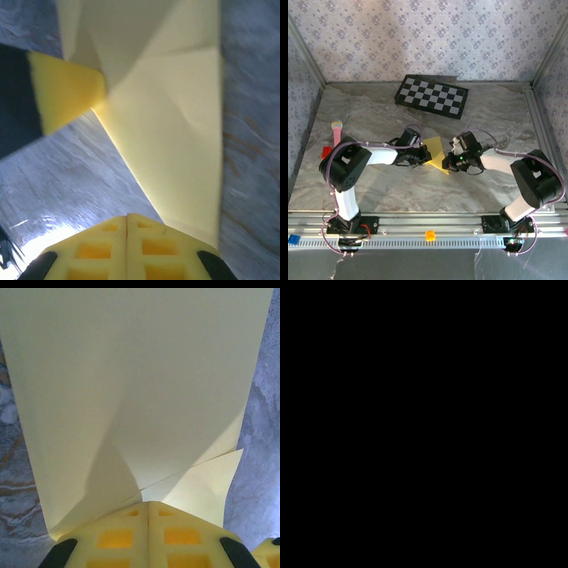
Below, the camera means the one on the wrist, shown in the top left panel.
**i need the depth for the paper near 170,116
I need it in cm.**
Approximately 9.9 centimeters

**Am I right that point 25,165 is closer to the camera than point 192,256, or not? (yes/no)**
No

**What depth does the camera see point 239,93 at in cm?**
Approximately 8.0 centimeters

